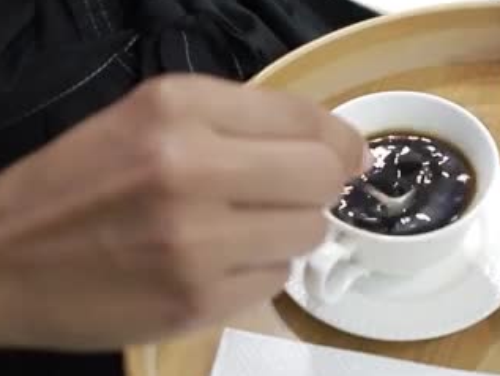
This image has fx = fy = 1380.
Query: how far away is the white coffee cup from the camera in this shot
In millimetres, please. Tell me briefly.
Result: The camera sees the white coffee cup at a depth of 656 millimetres.
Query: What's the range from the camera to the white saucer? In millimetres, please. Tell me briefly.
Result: The white saucer is at a depth of 691 millimetres.
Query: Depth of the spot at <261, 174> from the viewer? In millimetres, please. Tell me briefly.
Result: In this image, the depth of the spot at <261, 174> is roughly 565 millimetres.
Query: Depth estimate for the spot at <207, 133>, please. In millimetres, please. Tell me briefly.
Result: The camera is separated from the spot at <207, 133> by 563 millimetres.
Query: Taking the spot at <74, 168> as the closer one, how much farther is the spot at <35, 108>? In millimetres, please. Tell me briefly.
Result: Measured from the camera, the spot at <35, 108> sits behind the spot at <74, 168> by 179 millimetres.
